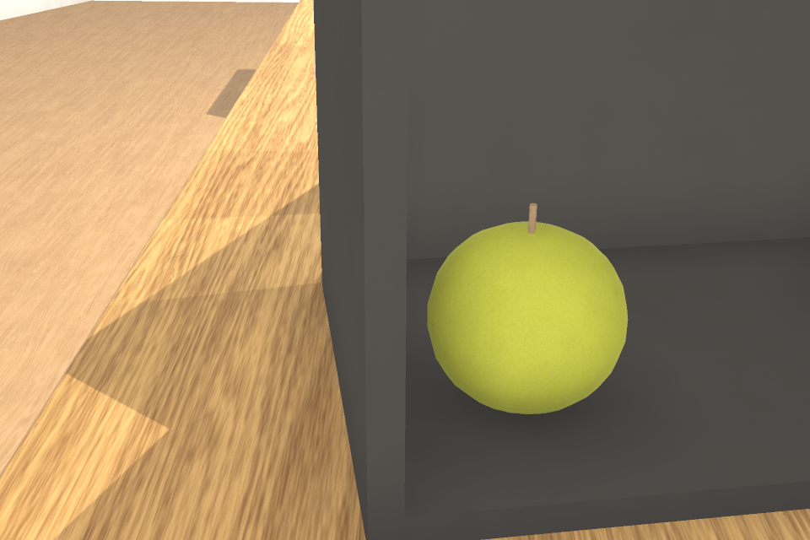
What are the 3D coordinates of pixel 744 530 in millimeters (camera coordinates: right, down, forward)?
(108, 83, 317)

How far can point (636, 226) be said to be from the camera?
0.491 metres

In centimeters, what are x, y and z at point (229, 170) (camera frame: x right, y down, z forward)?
(-11.1, -6.3, 63.1)

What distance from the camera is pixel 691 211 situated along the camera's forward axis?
492 mm

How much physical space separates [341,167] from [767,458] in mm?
172

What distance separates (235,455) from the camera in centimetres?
35.2

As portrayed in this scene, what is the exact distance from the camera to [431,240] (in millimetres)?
478

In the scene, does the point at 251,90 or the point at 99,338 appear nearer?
the point at 99,338

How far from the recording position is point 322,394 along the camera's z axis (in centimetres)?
38.9

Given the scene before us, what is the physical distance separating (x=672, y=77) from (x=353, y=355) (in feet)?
0.761

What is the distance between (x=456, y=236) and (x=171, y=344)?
0.144 metres

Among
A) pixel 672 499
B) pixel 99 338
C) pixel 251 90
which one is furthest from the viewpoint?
pixel 251 90

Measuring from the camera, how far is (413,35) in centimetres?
43.5

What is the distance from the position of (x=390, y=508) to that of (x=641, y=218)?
0.800 feet

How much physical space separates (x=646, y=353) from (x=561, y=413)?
60 millimetres

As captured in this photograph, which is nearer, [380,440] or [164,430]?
[380,440]

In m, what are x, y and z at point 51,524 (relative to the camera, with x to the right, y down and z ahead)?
(-0.113, 0.081, 0.317)

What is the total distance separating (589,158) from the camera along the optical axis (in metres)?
0.472

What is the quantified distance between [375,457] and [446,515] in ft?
0.107

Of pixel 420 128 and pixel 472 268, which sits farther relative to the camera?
pixel 420 128

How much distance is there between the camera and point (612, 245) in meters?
0.493

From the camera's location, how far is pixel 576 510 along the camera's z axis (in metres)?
0.313

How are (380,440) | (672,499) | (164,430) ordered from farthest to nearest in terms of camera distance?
(164,430) > (672,499) > (380,440)
